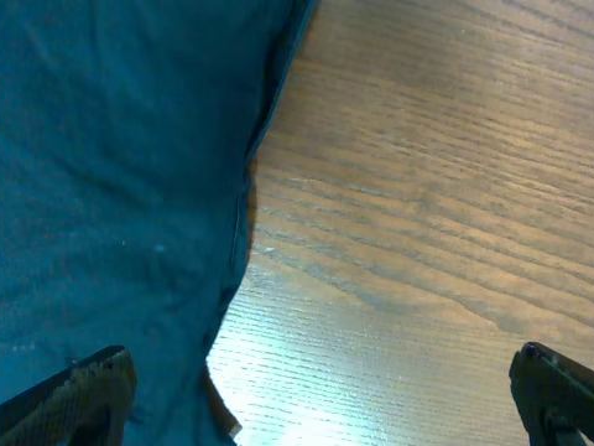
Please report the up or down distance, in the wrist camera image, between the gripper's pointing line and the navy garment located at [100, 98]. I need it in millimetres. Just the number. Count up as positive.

45

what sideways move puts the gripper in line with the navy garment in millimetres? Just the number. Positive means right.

-97

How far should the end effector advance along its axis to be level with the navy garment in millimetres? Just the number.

108

